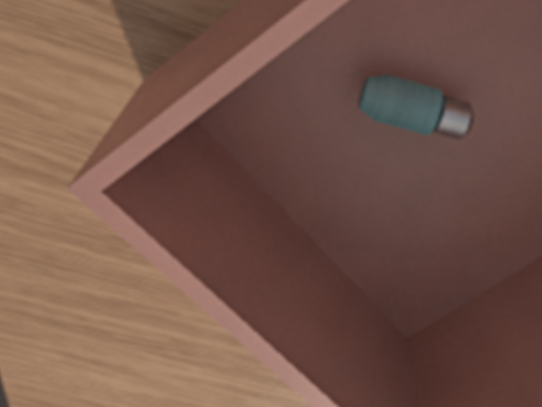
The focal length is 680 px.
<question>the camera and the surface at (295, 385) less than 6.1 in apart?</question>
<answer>no</answer>
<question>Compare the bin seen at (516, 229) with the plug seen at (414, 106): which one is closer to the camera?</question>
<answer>Going with the plug.</answer>
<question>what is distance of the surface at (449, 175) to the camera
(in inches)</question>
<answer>Close to 10.4 in.</answer>
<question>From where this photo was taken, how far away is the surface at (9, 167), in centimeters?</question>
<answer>28.1 cm from the camera.</answer>
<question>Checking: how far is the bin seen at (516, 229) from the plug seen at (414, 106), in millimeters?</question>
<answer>Just about 80 mm.</answer>
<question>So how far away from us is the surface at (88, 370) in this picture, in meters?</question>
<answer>Looks like 0.332 m.</answer>
